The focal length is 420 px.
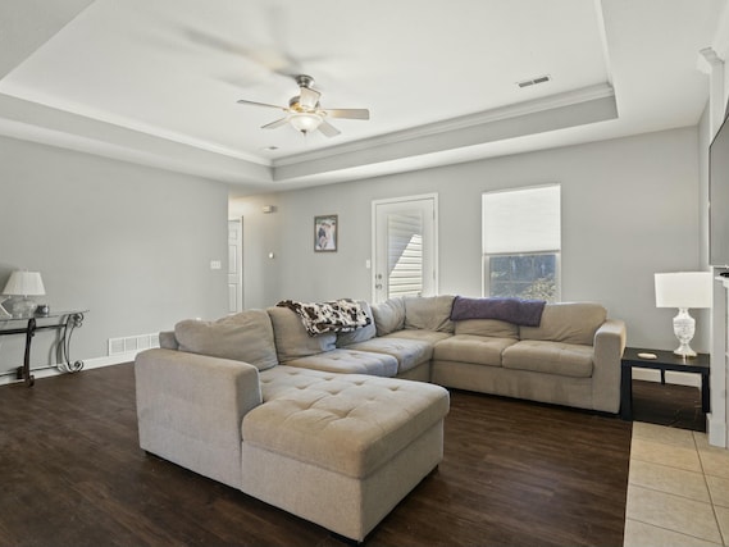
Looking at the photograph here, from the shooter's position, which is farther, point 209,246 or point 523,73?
point 209,246

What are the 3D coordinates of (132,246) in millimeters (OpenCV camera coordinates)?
(-2963, -345, 5433)

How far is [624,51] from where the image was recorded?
101 inches

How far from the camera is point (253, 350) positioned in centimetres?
284

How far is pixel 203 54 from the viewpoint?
126 inches

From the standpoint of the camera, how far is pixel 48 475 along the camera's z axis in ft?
7.72

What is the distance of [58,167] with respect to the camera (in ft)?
15.6

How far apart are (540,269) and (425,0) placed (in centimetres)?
321

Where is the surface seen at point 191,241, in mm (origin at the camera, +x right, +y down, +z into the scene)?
(-2494, -463, 6110)

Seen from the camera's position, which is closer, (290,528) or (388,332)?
(290,528)

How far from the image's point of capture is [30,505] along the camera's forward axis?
2060 millimetres

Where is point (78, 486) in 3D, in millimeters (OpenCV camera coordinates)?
(-1495, 1115, 2232)

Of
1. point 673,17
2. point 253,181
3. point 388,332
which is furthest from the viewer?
point 253,181

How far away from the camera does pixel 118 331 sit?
17.4ft

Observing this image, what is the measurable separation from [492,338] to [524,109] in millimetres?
2313

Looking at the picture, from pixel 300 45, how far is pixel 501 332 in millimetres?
3132

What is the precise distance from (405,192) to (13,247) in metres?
4.53

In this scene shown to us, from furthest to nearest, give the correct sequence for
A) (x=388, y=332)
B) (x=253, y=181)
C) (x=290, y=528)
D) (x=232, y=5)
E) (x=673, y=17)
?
(x=253, y=181)
(x=388, y=332)
(x=232, y=5)
(x=673, y=17)
(x=290, y=528)

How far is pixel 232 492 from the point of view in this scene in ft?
7.00

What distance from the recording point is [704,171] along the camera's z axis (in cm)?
361

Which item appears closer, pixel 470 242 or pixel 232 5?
pixel 232 5

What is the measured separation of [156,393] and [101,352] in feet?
11.1

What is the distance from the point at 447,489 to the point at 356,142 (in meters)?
4.35
